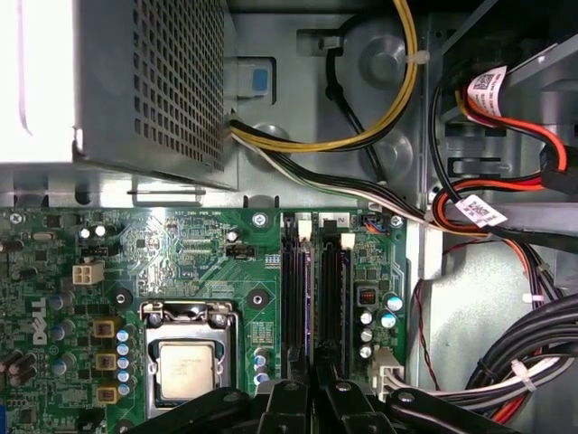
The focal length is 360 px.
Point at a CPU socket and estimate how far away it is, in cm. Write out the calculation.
Location: (191, 336)
Edge pixels: (145, 360), (236, 354)
Apparent size = √((236 - 145)² + (360 - 354)²) = 91 px
Actual size ≈ 4.9 cm
Distance = focal length · actual size / apparent size = 360 · 4.9 / 91 = 19.4 cm
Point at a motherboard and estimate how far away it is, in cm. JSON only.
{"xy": [137, 311], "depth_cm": 19.3}
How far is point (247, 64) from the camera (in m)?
0.20
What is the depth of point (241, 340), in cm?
19.4
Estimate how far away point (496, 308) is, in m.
0.21
